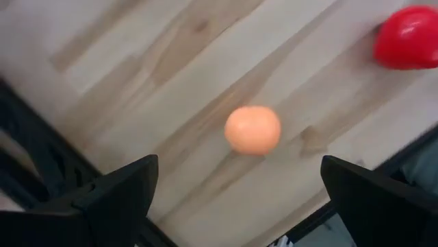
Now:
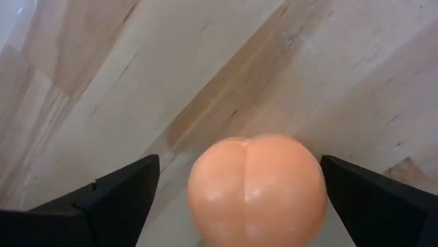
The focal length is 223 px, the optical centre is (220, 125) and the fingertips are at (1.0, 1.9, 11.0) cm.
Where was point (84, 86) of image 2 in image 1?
[166, 80]
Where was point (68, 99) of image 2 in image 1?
[155, 86]
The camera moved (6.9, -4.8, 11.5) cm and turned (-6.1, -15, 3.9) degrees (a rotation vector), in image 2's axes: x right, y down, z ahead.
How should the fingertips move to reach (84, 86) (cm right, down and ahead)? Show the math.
In image 1: (166, 80)
Lens distortion: small
With the camera's turn undone = (166, 80) rotated by (6.1, 15, -3.9) degrees = (221, 58)
Parallax in x = 221 - 84 = 137 px
Pixels from centre = 221 - 220 = 1 px
Depth = (focal length * move right - pixels from centre * move ahead) / parallax = (223 * 6.9 - 1 * 11.5) / 137 = (1538.7 - 11.5) / 137 = 1527.2 / 137 = 11.1 cm
Right of the camera = (x - centre x) * depth / focal length = (84 - 220) * 11.1 / 223 = -6.8 cm
Down from the camera = (y - centre y) * depth / focal length = (86 - 125) * 11.1 / 223 = -1.9 cm
Offset = (right, down, depth) - fingertips = (-6.8, -1.9, 11.1) - (1.0, 1.9, 11.0) = (-7.8, -3.8, 0.1) cm
Is that point where the fingertips would close? no
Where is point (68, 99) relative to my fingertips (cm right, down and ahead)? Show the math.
In image 1: (155, 86)
Lens distortion: small
With the camera's turn undone = (155, 86) rotated by (6.1, 15, -3.9) degrees = (211, 66)
Parallax in x = 211 - 68 = 143 px
Pixels from centre = 211 - 220 = -9 px
Depth = (focal length * move right - pixels from centre * move ahead) / parallax = (223 * 6.9 - (-9) * 11.5) / 143 = (1538.7 - (-103.5)) / 143 = 1642.2 / 143 = 11.5 cm
Right of the camera: about -8.0 cm
Down from the camera: about -1.4 cm
Offset = (right, down, depth) - fingertips = (-8.0, -1.4, 11.5) - (1.0, 1.9, 11.0) = (-9.0, -3.3, 0.5) cm
Is that point where the fingertips would close? no
